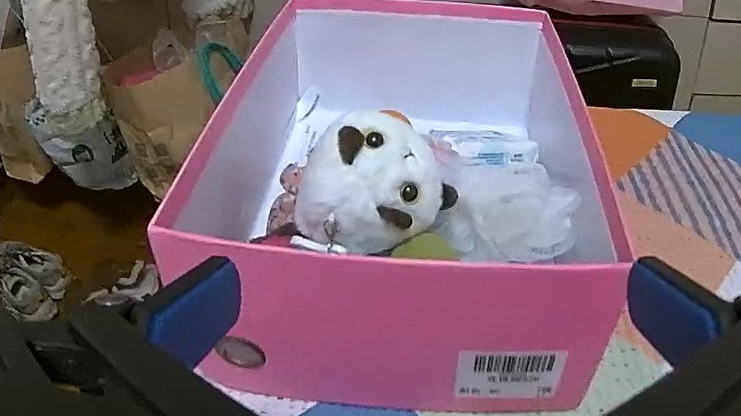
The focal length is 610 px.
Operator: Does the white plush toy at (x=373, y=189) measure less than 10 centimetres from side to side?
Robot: Yes.
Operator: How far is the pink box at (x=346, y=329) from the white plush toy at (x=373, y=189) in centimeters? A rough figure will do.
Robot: Approximately 7 centimetres.
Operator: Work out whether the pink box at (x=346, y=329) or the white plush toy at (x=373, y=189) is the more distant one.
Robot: The white plush toy.
